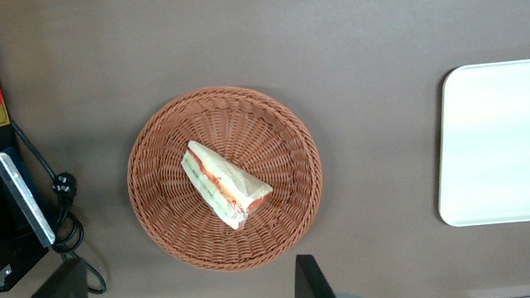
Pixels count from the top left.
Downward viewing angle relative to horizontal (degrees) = 76
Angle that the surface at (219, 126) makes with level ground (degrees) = 5
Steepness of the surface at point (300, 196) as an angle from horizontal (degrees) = 54
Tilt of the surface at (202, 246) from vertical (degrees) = 46
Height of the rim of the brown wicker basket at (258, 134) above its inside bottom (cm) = 4.4
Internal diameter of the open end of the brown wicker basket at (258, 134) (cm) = 27.6
